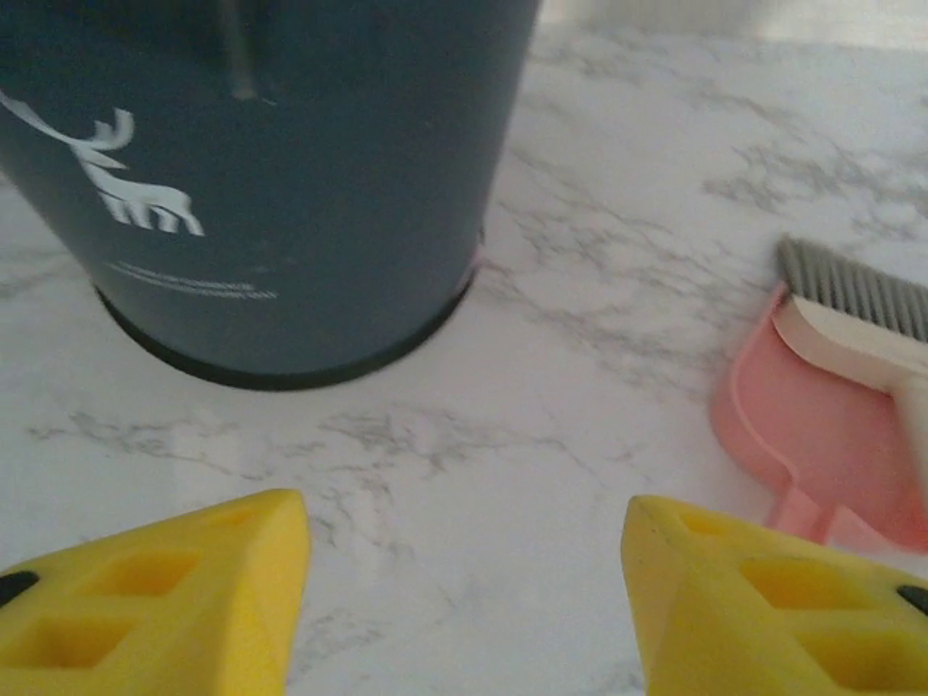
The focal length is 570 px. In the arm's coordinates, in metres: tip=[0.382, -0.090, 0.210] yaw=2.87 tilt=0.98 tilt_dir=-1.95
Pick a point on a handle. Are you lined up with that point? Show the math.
Handle: at (909, 395)
Where the gripper would land if it went straight down: (402, 586)
Offset right in the picture: about 0.290 m
Offset up in the picture: about 0.108 m
Picture right, in the arm's axes = (cos(yaw), sin(yaw)) = (cos(2.87), sin(2.87)) = (-0.963, 0.268)
Picture up, in the arm's axes = (-sin(yaw), cos(yaw)) = (-0.268, -0.963)
Move = offset right * picture right + offset up * picture up = 0.290 * (-0.963, 0.268) + 0.108 * (-0.268, -0.963) = (-0.308, -0.026) m
New position = tip + move = (0.382, -0.090) + (-0.308, -0.026) = (0.074, -0.116) m
Length of the move = sqrt((-0.308)^2 + (-0.026)^2) = 0.309 m
Lined up (within 0.02 m)? 0.309 >= 0.02, so no
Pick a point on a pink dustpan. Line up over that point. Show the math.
Pink dustpan: at (819, 435)
Where the gripper would land if it went straight down: (402, 586)
Offset right in the picture: about 0.242 m
Offset up in the picture: about 0.087 m
Picture right, in the arm's axes = (cos(yaw), sin(yaw)) = (cos(2.87), sin(2.87)) = (-0.963, 0.268)
Picture up, in the arm's axes = (-sin(yaw), cos(yaw)) = (-0.268, -0.963)
Move = offset right * picture right + offset up * picture up = 0.242 * (-0.963, 0.268) + 0.087 * (-0.268, -0.963) = (-0.256, -0.019) m
New position = tip + move = (0.382, -0.090) + (-0.256, -0.019) = (0.126, -0.109) m
Length of the move = sqrt((-0.256)^2 + (-0.019)^2) = 0.257 m
Lined up before moving (within 0.02 m)? 0.257 >= 0.02, so no
